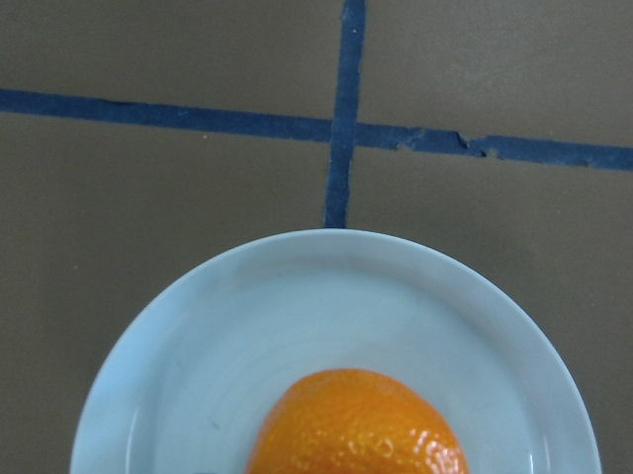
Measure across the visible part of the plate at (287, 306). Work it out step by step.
True span ~ 15.9 cm
Edge pixels: (111, 351), (555, 351)
Apparent span = 555 - 111 = 444 px
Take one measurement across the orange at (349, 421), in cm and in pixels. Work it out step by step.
True span ~ 6.7 cm
Edge pixels: (264, 421), (444, 421)
Apparent span = 444 - 264 = 180 px
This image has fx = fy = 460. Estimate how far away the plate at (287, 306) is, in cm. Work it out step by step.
Depth = focal length * true span / apparent span = 460 * 15.9 / 444 = 16.5 cm
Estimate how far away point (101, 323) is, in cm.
18.6
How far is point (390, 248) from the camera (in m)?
0.168
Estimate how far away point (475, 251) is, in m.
0.183
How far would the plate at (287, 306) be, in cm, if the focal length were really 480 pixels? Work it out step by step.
Depth = focal length * true span / apparent span = 480 * 15.9 / 444 = 17.2 cm
